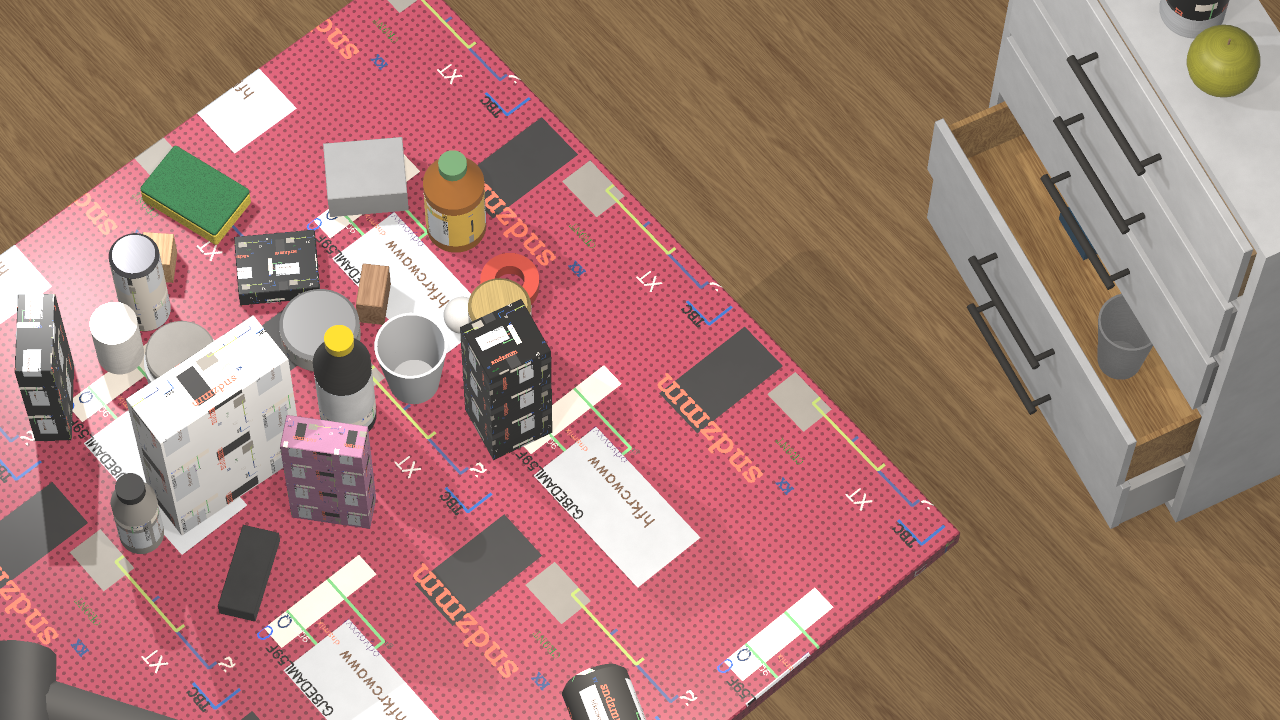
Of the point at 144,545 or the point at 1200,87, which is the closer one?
the point at 144,545

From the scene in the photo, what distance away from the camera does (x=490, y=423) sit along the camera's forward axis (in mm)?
4129

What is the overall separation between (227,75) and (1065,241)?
1.16 metres

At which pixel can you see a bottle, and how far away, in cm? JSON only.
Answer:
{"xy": [344, 379], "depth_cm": 409.2}

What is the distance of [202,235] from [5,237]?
105.8cm

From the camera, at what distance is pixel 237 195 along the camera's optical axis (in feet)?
14.13

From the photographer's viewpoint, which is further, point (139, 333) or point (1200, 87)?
point (1200, 87)

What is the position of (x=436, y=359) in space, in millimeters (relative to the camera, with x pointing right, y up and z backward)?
(-215, 1, -4225)

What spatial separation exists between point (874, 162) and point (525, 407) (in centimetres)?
134.7

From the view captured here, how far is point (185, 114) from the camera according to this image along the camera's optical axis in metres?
5.38

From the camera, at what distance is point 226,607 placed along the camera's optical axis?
411.0cm

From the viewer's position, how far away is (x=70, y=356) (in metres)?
4.22

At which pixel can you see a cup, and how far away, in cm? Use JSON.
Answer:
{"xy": [411, 356], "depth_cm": 424.8}

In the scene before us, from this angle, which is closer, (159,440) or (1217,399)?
(159,440)

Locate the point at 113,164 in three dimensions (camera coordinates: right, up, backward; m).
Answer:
(-0.705, 0.262, -5.351)

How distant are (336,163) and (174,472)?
1.483 ft

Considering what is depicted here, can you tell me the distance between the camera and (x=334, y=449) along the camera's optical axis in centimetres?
401.2

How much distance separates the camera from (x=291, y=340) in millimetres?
4227

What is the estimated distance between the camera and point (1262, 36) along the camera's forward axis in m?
4.59
